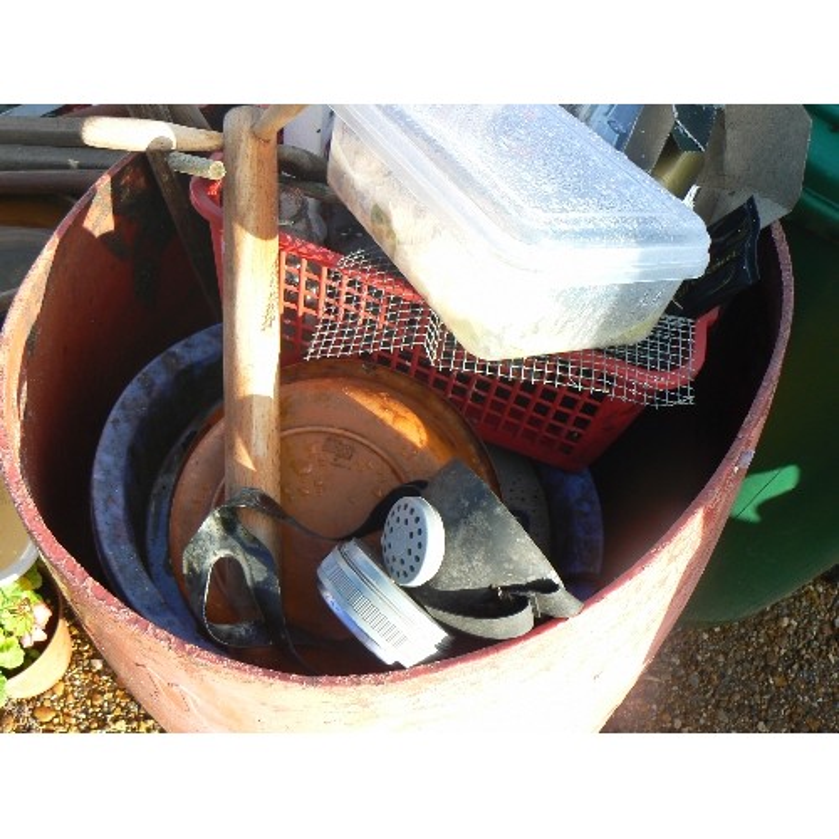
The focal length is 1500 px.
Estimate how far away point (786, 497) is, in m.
1.044
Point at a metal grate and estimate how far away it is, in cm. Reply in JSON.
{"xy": [416, 326], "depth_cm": 90.0}
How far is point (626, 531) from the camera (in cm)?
99.0
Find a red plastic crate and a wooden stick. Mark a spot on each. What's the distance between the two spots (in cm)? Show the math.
Red plastic crate: pixel (477, 390), depth ≈ 94.5 cm
Wooden stick: pixel (252, 317), depth ≈ 87.1 cm
Gap across the image ≈ 13.9 cm
Depth gap = 94.5 - 87.1 = 7.4 cm
Total distance = √(gap across the image² + depth gap²) = √(13.9² + 7.4²) = 15.7 cm
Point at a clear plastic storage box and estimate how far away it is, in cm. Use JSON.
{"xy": [515, 222], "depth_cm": 79.3}
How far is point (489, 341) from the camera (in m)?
0.830
